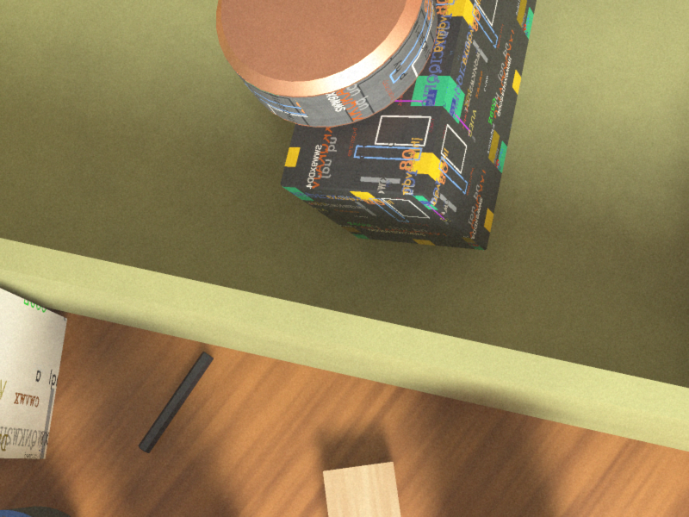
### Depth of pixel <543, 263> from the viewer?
44.5 cm

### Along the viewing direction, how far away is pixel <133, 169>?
46.6 cm

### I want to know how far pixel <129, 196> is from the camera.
46.3 cm

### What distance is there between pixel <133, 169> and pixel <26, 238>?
6.3 cm

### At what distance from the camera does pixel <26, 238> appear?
46.0 cm

